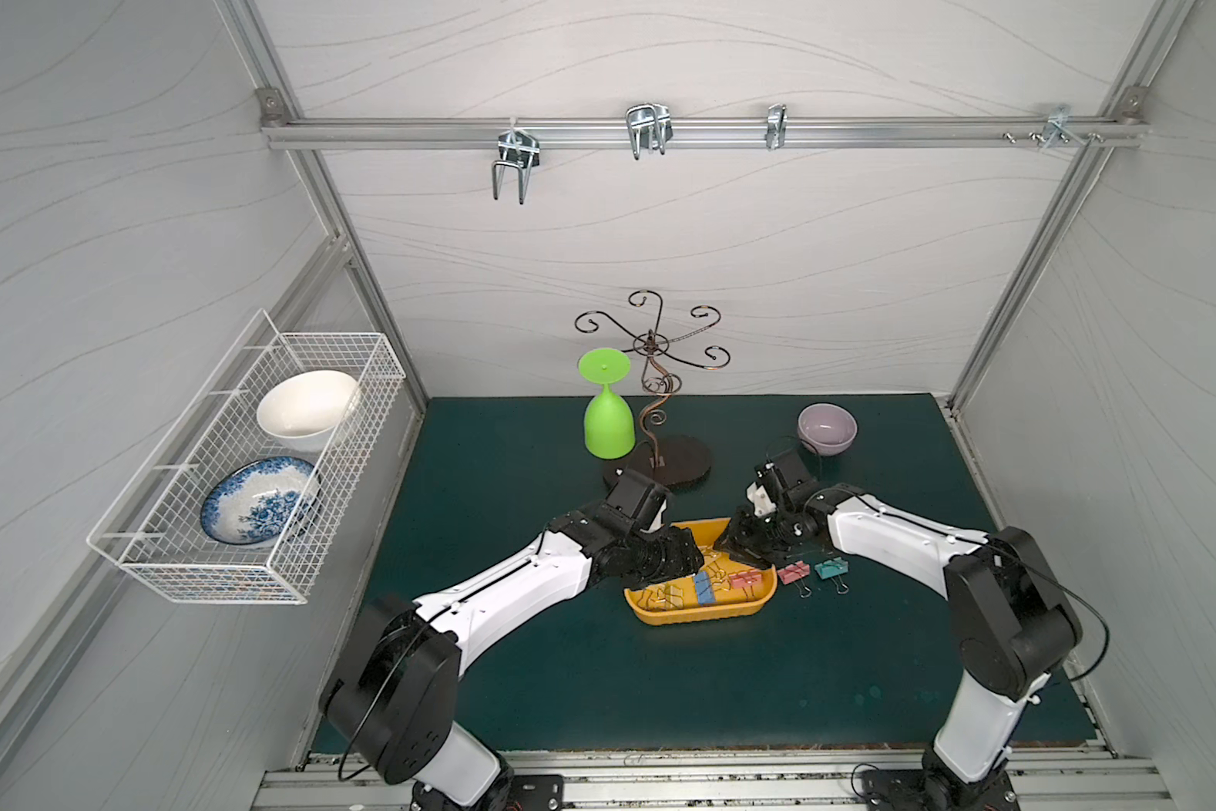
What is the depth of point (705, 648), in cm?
90.8
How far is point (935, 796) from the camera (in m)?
0.675
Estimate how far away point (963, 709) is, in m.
0.599
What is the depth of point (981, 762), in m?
0.613
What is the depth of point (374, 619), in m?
0.451
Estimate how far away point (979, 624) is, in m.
0.494
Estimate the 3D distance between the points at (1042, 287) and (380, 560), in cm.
128.2
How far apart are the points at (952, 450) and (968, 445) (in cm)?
9.6
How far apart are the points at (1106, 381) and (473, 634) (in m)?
0.963
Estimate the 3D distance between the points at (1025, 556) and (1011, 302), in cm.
73.9
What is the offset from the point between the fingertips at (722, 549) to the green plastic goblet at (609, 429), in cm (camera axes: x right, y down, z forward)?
-18.1, -19.5, -4.6
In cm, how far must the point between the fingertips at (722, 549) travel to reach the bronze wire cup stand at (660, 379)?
30.1
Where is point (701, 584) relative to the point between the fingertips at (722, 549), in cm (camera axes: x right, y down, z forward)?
-3.4, 6.2, 1.3
